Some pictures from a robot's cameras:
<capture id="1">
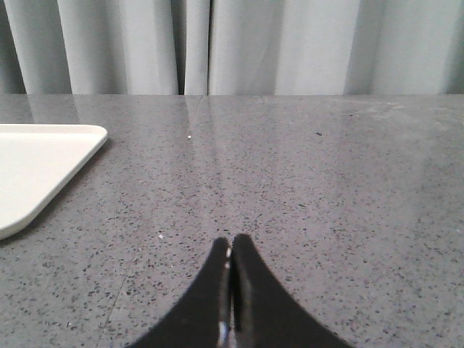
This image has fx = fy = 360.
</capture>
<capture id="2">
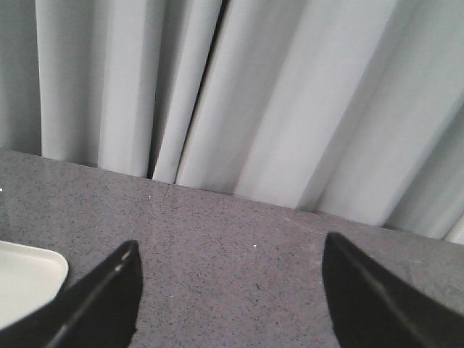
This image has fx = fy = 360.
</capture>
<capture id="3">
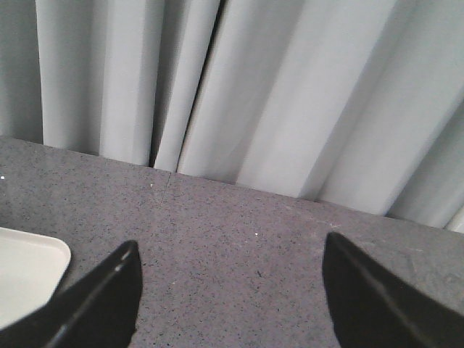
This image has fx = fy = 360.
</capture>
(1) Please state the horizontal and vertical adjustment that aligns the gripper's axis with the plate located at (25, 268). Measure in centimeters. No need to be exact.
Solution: 25 centimeters to the left and 20 centimeters down
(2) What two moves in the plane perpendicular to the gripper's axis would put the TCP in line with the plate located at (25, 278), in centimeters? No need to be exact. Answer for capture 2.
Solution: 25 centimeters to the left and 21 centimeters down
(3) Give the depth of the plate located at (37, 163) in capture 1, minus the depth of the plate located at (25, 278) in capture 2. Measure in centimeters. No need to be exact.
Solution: -7 centimeters
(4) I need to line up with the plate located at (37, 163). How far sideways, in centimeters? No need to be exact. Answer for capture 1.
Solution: 20 centimeters to the left
